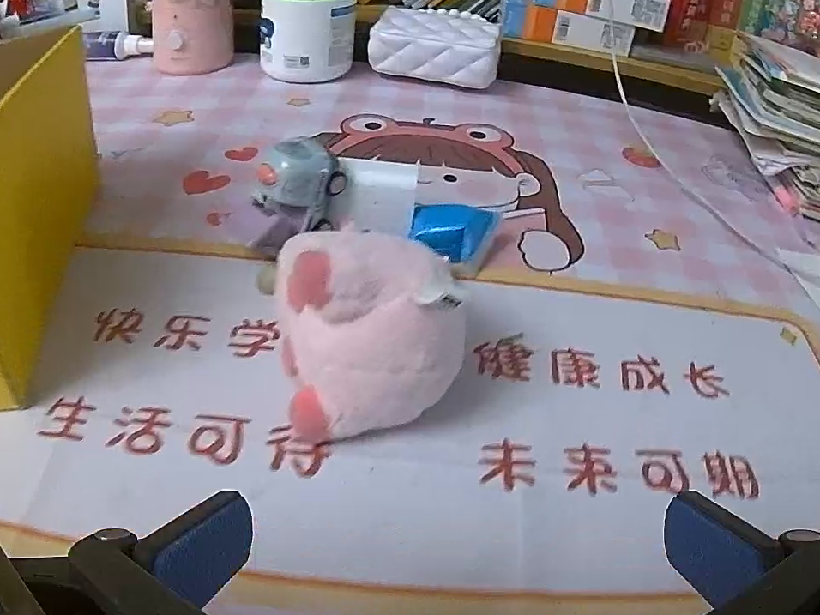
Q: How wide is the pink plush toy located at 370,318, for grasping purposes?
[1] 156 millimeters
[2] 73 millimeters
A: 2
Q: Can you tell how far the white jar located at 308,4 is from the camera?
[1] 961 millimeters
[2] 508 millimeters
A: 2
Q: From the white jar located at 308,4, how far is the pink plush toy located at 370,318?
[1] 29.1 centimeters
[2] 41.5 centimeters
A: 2
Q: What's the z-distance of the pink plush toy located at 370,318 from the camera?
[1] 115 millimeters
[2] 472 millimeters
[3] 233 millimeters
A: 3
